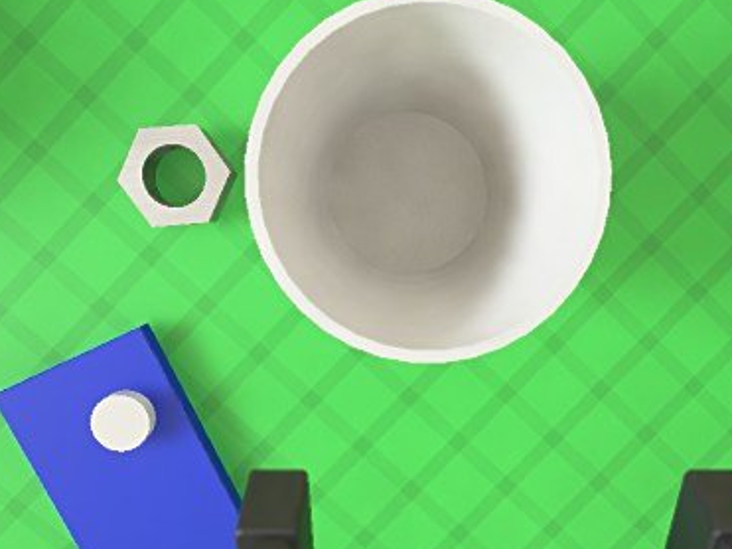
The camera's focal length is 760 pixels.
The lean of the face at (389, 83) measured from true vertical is 9°.
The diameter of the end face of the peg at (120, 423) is 0.020 m.
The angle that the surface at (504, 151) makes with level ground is 81°.
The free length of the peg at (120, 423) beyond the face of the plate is 0.008 m.
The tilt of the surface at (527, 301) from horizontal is 81°.
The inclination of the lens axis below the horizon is 86°.
